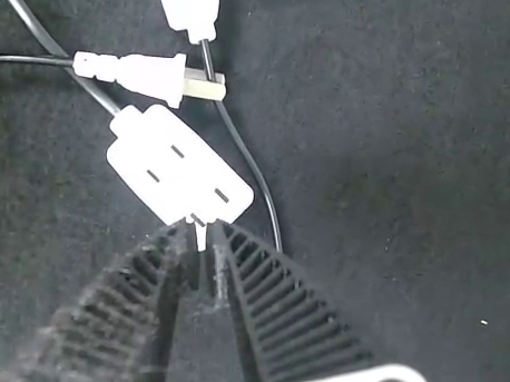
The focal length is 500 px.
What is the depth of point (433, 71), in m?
0.204
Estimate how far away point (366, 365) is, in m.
0.084
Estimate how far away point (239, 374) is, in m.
0.199
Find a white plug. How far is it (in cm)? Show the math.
Location: (176, 174)
Edge pixels: (143, 201), (203, 140)
Size in pixels = √((203 - 143)² + (201 - 140)²) = 86 px
Actual size ≈ 3.0 cm
Distance from the camera = focal length × actual size / size in pixels = 500 × 3.0 / 86 = 17.4 cm
